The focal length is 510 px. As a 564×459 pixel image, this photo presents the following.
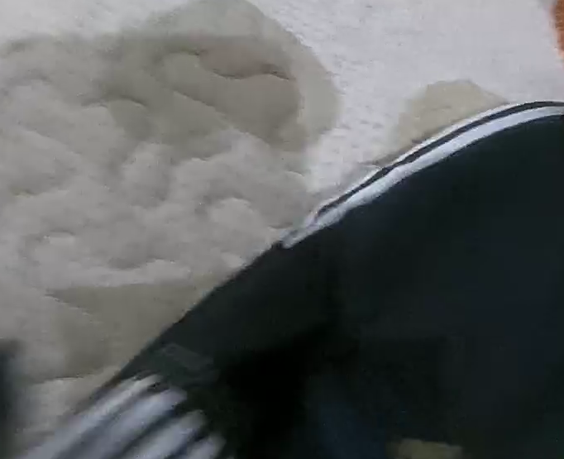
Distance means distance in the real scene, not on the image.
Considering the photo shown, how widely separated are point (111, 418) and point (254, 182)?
77 mm

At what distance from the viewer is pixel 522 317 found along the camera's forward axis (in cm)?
13.4

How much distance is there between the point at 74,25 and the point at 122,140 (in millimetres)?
43

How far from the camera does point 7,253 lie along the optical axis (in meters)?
0.11

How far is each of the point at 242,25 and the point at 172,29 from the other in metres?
0.02

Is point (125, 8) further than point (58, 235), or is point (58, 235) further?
point (125, 8)

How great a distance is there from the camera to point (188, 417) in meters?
0.08

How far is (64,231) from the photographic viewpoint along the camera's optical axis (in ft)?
0.38

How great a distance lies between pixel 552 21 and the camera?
0.721 feet

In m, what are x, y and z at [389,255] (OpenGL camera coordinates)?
(0.027, -0.006, -0.125)

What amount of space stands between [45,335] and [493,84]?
0.590 ft

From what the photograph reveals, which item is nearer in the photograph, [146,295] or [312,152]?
[146,295]

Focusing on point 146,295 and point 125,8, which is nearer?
point 146,295

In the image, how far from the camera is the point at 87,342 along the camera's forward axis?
110 mm

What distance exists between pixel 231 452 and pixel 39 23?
0.13 meters

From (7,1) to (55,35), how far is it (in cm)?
2.3

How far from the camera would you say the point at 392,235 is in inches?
5.01

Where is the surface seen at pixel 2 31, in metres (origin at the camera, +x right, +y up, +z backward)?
(-0.081, 0.060, -0.127)

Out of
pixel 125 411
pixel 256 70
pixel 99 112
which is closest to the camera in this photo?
pixel 125 411

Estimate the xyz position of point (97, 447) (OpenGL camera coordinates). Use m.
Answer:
(-0.029, -0.037, -0.075)

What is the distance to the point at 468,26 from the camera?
193mm

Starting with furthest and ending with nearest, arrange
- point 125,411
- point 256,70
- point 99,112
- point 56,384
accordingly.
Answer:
point 256,70 → point 99,112 → point 56,384 → point 125,411

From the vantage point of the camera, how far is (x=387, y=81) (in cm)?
16.5
